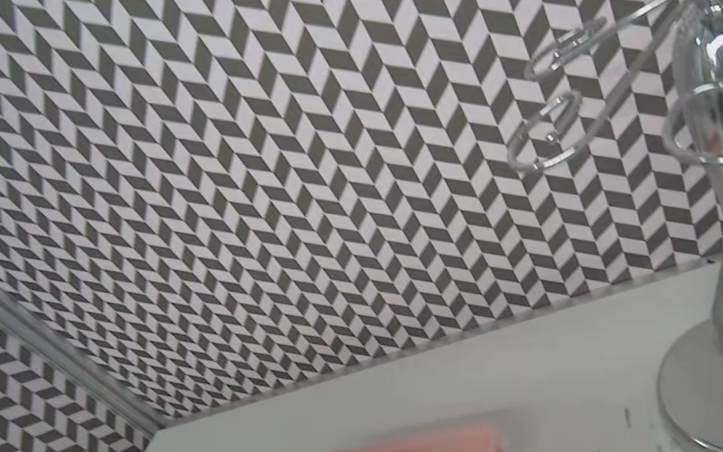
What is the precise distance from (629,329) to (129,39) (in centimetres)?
56.4

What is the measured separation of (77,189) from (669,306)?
0.70m

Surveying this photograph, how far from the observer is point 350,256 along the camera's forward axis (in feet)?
2.09

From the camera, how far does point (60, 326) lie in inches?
33.73

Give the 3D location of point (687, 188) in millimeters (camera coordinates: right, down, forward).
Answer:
(321, -34, 482)

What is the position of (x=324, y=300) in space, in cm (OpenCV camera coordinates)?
(-4.3, 9.7, 68.6)

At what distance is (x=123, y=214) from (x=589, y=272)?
0.58 m

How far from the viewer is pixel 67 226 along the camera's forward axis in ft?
2.40

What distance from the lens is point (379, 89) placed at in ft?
1.72

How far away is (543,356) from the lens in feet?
1.71

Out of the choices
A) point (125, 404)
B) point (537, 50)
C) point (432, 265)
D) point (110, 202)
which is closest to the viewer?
point (537, 50)

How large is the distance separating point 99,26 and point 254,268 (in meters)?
0.29

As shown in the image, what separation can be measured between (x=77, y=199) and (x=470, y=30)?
1.713 feet

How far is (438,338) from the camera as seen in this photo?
0.66m

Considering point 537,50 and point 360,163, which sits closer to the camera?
point 537,50

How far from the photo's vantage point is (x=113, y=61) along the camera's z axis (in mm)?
582

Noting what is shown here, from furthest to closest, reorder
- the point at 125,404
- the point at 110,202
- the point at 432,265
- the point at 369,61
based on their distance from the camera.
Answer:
1. the point at 125,404
2. the point at 110,202
3. the point at 432,265
4. the point at 369,61

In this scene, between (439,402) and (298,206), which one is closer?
(439,402)

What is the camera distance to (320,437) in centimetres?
62.4

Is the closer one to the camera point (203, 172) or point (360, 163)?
point (360, 163)

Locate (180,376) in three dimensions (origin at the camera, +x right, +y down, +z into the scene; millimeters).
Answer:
(-291, 236, 855)

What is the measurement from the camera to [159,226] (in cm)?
69.2

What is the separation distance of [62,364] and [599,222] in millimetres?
851
